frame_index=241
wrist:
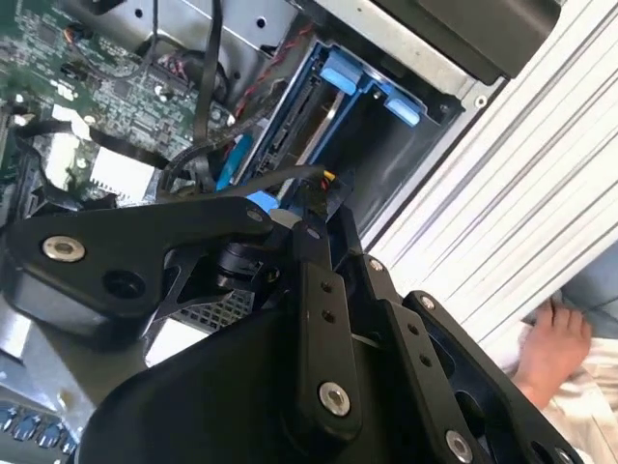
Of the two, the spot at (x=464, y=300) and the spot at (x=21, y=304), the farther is the spot at (x=464, y=300).
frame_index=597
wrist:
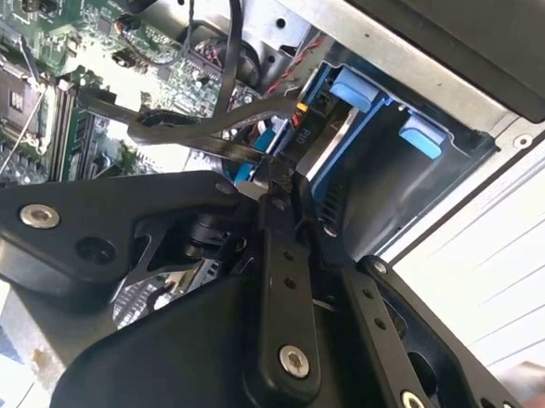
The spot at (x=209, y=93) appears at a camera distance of 30.0 cm.
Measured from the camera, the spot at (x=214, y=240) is 11.1 cm away.
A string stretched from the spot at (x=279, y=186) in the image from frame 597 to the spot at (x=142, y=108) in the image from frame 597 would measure 23.6 cm.
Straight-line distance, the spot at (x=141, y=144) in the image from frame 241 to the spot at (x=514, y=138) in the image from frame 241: 32.5 cm.
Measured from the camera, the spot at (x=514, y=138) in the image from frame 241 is 33.9 cm away.
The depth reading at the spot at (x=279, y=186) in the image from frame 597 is 13.6 cm.
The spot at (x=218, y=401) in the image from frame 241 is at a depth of 6.2 cm.
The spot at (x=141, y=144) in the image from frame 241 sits 31.8 cm from the camera.
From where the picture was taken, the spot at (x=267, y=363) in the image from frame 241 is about 7.4 cm away.
